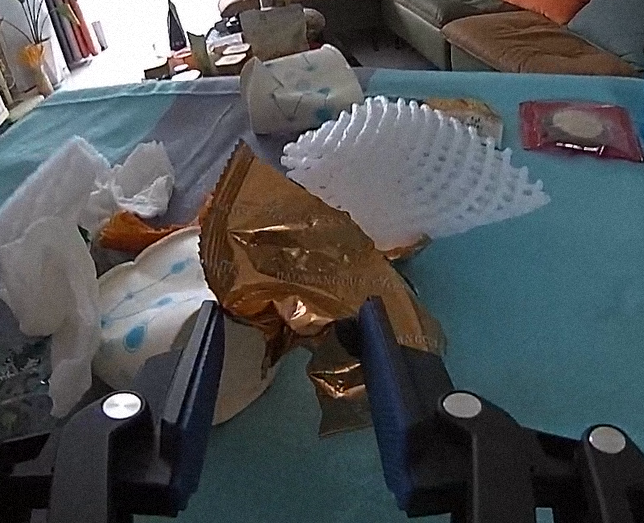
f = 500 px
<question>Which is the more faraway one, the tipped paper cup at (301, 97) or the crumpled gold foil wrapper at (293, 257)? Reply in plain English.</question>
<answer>Of the two, the tipped paper cup at (301, 97) and the crumpled gold foil wrapper at (293, 257), the farther is the tipped paper cup.</answer>
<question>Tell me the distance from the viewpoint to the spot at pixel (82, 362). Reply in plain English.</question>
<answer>The z-distance from the camera to the spot at pixel (82, 362) is 154 mm.</answer>
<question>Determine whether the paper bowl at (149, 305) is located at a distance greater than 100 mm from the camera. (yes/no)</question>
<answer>Yes</answer>
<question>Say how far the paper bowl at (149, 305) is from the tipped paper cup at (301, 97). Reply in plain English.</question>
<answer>A straight line from the paper bowl at (149, 305) to the tipped paper cup at (301, 97) would be 202 mm long.</answer>
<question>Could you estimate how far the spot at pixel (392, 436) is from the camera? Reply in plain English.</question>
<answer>From where the picture was taken, the spot at pixel (392, 436) is about 81 mm away.</answer>
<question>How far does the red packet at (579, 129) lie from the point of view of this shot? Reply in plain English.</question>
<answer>The red packet at (579, 129) lies at roughly 296 mm from the camera.</answer>
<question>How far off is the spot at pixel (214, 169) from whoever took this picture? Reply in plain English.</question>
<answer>From the viewpoint of this photo, the spot at pixel (214, 169) is 323 mm away.</answer>
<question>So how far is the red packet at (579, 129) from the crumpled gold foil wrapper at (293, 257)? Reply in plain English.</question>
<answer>In the real scene, the red packet at (579, 129) and the crumpled gold foil wrapper at (293, 257) are separated by 258 mm, point to point.</answer>
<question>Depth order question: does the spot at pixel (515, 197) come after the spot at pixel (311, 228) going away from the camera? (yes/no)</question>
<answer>Yes</answer>
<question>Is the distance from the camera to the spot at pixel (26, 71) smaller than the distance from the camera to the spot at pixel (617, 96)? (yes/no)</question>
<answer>No</answer>
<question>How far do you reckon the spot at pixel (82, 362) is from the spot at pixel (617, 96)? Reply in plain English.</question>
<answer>The straight-line distance between the spot at pixel (82, 362) and the spot at pixel (617, 96) is 389 mm.</answer>
